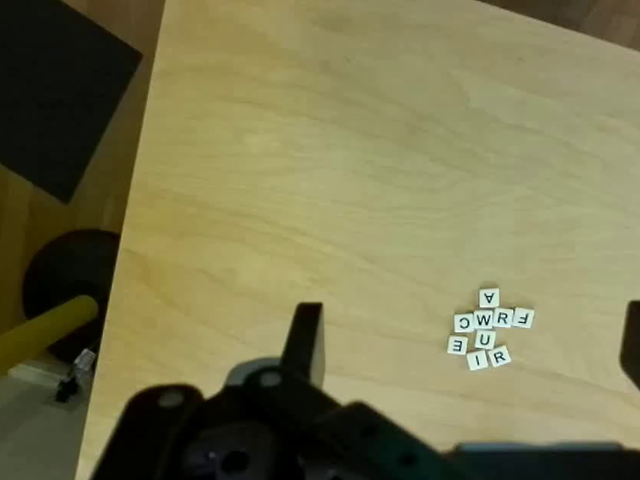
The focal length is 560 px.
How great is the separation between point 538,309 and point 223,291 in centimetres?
32.0

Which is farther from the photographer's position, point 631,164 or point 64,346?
point 64,346

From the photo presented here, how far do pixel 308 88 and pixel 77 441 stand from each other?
1145mm

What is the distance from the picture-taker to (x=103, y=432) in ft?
2.113

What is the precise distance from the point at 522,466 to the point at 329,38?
48.5cm

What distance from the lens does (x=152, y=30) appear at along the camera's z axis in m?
1.382

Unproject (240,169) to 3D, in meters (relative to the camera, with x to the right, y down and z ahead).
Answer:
(-0.076, -0.068, 0.557)

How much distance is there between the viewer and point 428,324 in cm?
55.9

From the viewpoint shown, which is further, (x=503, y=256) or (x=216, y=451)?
(x=503, y=256)

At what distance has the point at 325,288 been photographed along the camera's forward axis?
56.8 cm

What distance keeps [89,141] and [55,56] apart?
210 mm

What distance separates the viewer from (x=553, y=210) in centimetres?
51.9

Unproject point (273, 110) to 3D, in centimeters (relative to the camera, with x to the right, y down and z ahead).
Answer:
(-4.3, -12.3, 54.0)

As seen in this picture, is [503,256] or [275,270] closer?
[503,256]

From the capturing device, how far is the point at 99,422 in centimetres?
64.3

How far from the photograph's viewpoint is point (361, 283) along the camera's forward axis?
1.840 ft

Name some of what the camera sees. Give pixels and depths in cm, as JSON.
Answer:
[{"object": "wooden table", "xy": [352, 165], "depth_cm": 53.9}]

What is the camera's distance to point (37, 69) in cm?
143.4
